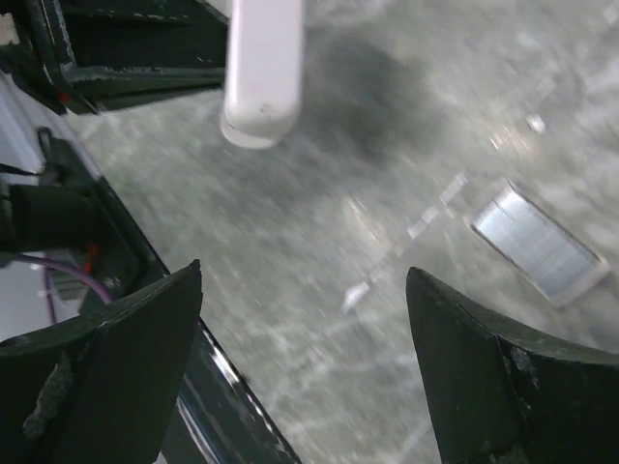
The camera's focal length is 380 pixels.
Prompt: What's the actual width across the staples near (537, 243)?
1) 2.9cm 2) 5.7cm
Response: 1

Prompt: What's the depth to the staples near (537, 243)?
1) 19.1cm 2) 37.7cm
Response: 1

